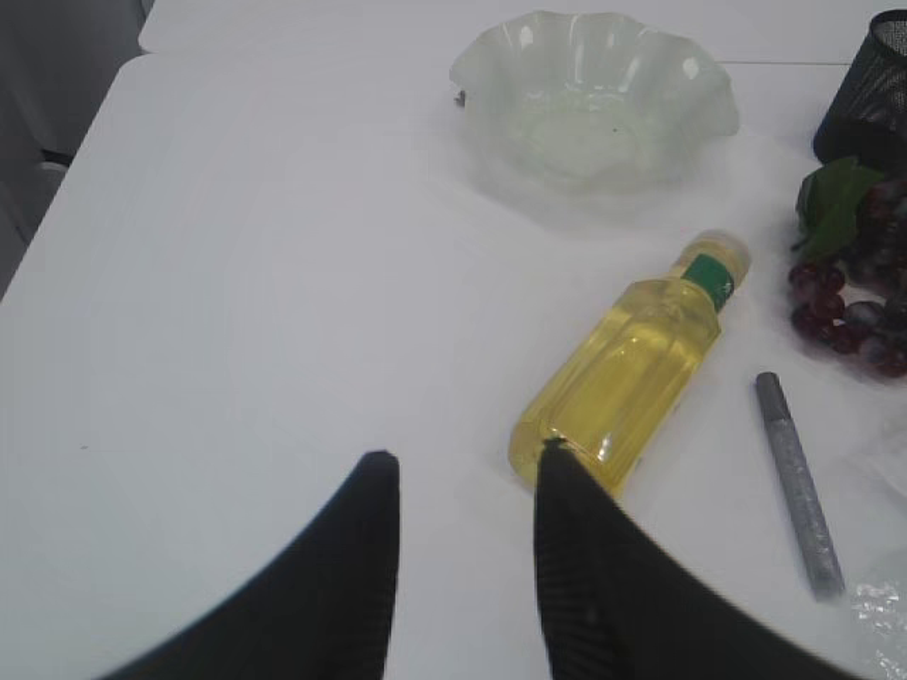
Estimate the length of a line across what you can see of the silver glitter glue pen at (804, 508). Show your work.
Physical span ≈ 12.7 cm
Edge pixels: (763, 373), (831, 596)
Span in the image = √((831 - 763)² + (596 - 373)²) = 233 px
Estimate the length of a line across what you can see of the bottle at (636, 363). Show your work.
Physical span ≈ 5.5 cm
Edge pixels: (590, 335), (680, 391)
Span in the image = √((680 - 590)² + (391 - 335)²) = 106 px
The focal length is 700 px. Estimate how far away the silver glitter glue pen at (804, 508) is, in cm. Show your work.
Depth = focal length × physical span / span in the image = 700 × 12.7 / 233 = 38.2 cm
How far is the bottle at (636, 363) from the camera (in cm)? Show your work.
Depth = focal length × physical span / span in the image = 700 × 5.5 / 106 = 36.3 cm
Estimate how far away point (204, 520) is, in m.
0.360
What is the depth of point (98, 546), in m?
0.350
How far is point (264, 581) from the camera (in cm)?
7.9
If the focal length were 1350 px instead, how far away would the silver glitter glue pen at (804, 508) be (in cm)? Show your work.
Depth = focal length × physical span / span in the image = 1350 × 12.7 / 233 = 73.6 cm
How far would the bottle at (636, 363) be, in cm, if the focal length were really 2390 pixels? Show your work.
Depth = focal length × physical span / span in the image = 2390 × 5.5 / 106 = 124.0 cm
